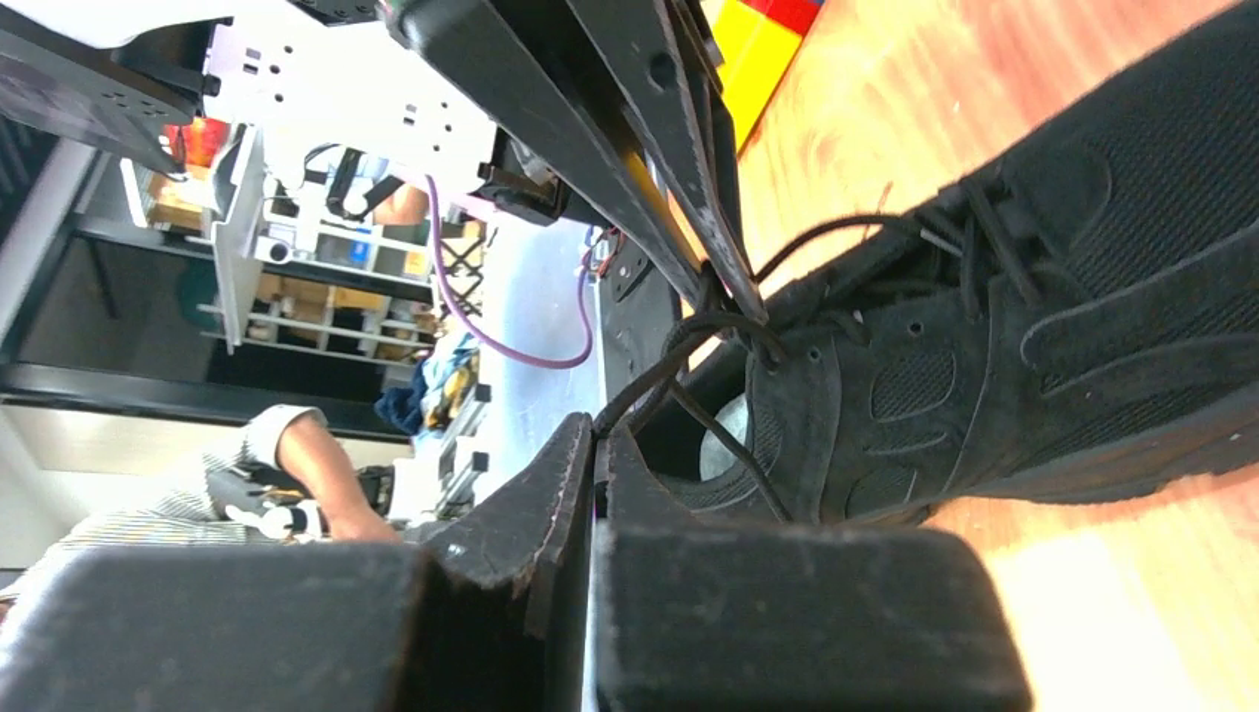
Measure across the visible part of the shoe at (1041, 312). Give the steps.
Actual size ≈ 11.1 cm
Endpoints: (961, 180), (1151, 491)
Size in the image = sqrt((1151 - 961)^2 + (491 - 180)^2) = 364 px
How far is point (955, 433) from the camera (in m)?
0.192
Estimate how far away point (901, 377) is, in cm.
19.2
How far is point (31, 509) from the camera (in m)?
3.590
